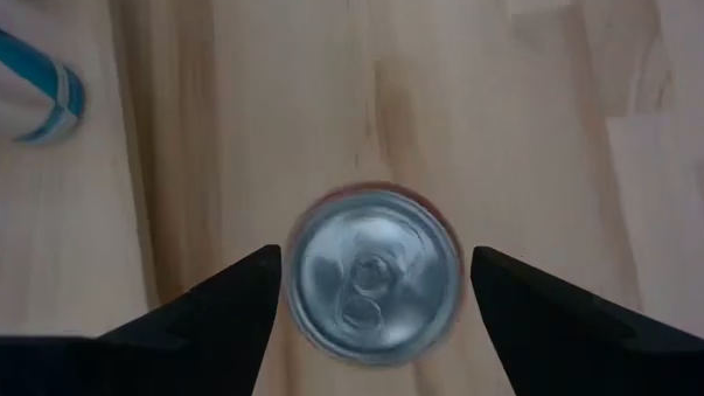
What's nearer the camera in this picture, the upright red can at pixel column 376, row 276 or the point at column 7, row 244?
upright red can at pixel column 376, row 276
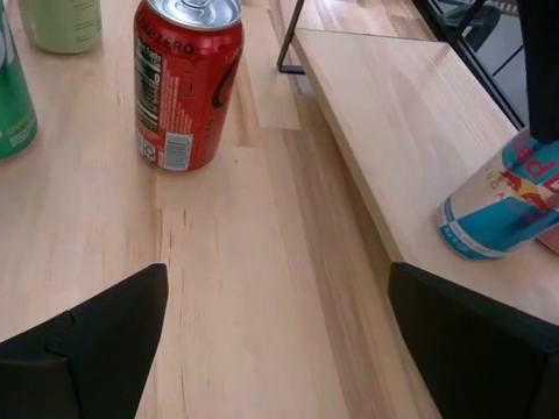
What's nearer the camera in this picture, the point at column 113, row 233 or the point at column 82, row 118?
point at column 113, row 233
